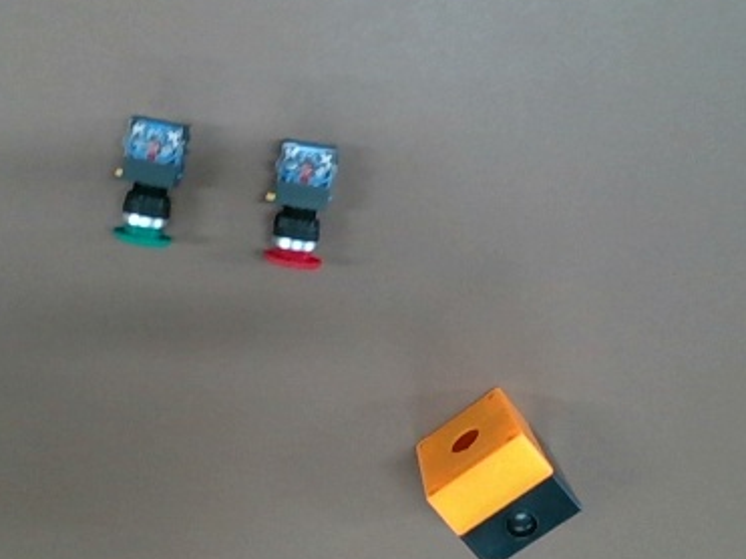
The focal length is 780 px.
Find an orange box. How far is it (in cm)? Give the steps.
Pixel: (495, 475)
Opposite edges: (449, 420), (532, 541)
Size in pixels = √((532 − 449)² + (541 − 420)²) = 147 px
True size ≈ 9.3 cm
Depth = focal length × true size / size in pixels = 780 × 9.3 / 147 = 49.3 cm
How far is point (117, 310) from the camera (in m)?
0.529
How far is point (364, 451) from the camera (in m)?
0.551
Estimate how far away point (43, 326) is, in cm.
53.4
